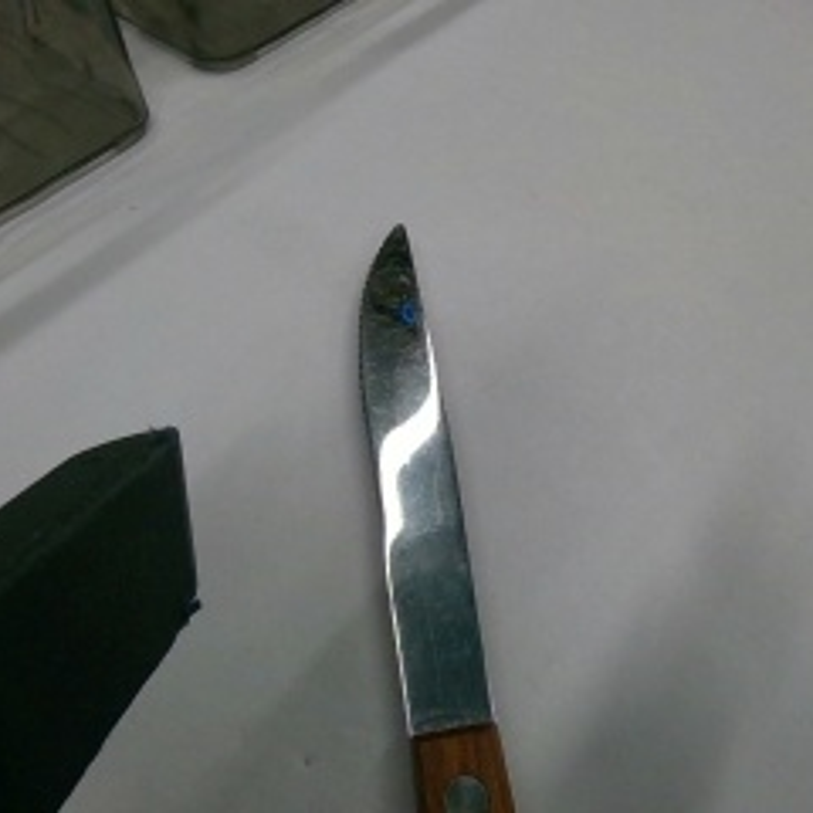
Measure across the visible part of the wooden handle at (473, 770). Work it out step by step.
True size: about 1.3 cm
Opposite edges: (419, 776), (503, 768)
Apparent size = sqrt((503 - 419)^2 + (776 - 768)^2) = 84 px
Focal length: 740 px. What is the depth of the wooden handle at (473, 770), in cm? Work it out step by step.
Depth = focal length * true size / apparent size = 740 * 1.3 / 84 = 11.5 cm
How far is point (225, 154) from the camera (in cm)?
18.7
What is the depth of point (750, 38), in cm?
22.9
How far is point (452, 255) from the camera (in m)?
0.17
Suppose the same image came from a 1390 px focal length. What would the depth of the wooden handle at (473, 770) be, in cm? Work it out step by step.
Depth = focal length * true size / apparent size = 1390 * 1.3 / 84 = 21.5 cm
